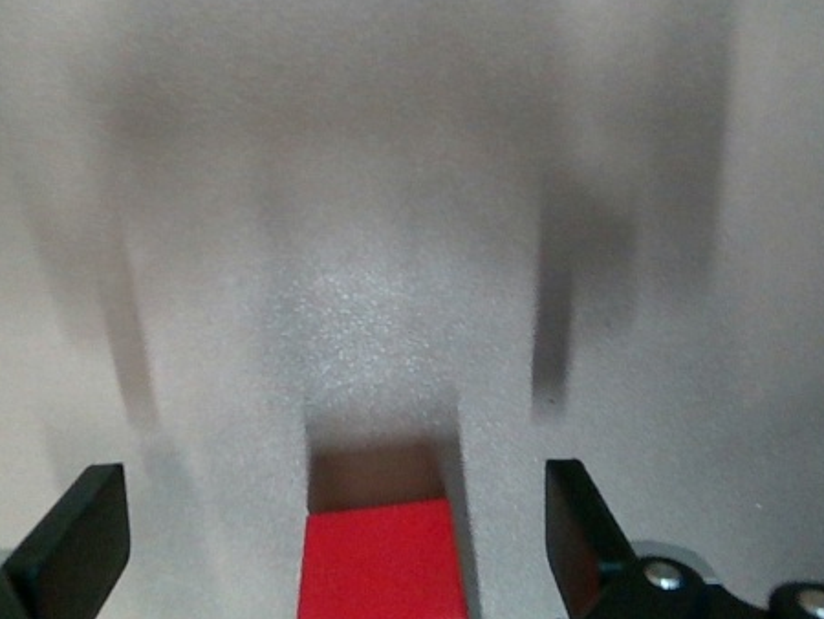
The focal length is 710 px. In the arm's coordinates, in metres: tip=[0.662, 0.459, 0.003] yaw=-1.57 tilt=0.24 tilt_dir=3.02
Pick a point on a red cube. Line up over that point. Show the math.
Red cube: pixel (376, 570)
Going straight down, the gripper lands at: (338, 460)
Error right in the picture ≈ 0.010 m
Error up in the picture ≈ -0.010 m
Picture right, in the arm's axes = (cos(yaw), sin(yaw)) = (cos(-1.57), sin(-1.57)) = (0.001, -1.000)
Picture up, in the arm's axes = (-sin(yaw), cos(yaw)) = (1.000, 0.001)
Move = error right × picture right + error up × picture up = 0.010 × (0.001, -1.000) + (-0.010) × (1.000, 0.001) = (-0.010, -0.010) m
Goal = tip + move = (0.662, 0.459) + (-0.010, -0.010) = (0.652, 0.449) m
Length of the move = √((-0.010)² + (-0.010)²) = 0.014 m
Lined up before the move (within 0.02 m)? 0.014 < 0.02, so yes
